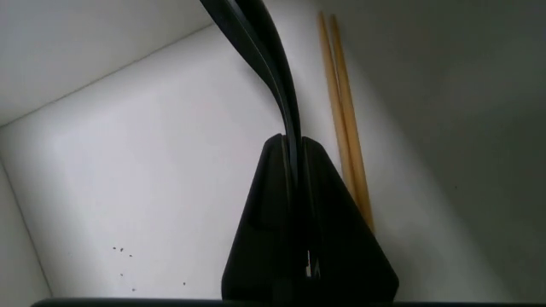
Input: Camera distance of point (189, 56)?
A) 19.1 centimetres
B) 199.9 centimetres
C) 41.8 centimetres
D) 91.5 centimetres
Output: A
Input: Please report the distance between the lens and point (60, 30).
A) 30.9 centimetres
B) 6.8 centimetres
C) 65.8 centimetres
D) 14.5 centimetres
Output: D
Input: From the camera, how far is point (503, 183)?
A) 36.7 centimetres
B) 18.6 centimetres
Output: B
